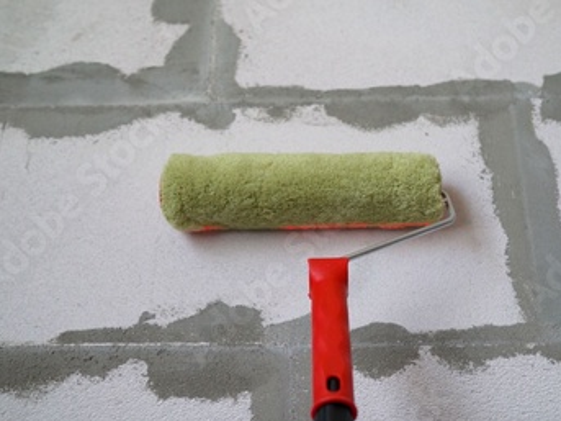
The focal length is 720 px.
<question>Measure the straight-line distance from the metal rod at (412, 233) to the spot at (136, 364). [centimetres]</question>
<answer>28.1</answer>
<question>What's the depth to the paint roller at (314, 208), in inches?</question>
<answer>26.0</answer>
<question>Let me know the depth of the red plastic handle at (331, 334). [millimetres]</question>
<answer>580</answer>
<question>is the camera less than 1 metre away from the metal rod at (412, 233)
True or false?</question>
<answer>True.</answer>
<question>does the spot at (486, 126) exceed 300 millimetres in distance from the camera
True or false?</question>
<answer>True.</answer>
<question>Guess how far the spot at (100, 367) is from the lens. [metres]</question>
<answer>0.661</answer>
